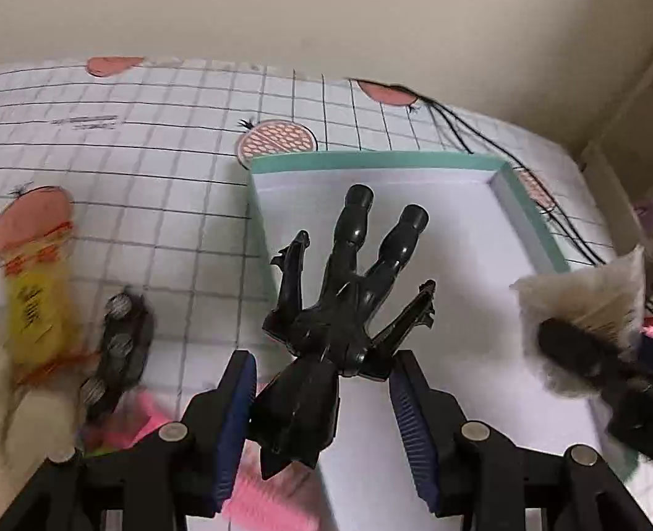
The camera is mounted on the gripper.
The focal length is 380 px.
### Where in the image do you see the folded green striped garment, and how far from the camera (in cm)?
This photo doesn't show any folded green striped garment.

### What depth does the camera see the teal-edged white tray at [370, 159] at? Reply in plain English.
About 27 cm from the camera.

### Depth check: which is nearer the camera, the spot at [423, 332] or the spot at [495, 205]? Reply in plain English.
Pretty sure it's the spot at [423, 332].

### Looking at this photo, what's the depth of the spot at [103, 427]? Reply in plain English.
14 cm, roughly.

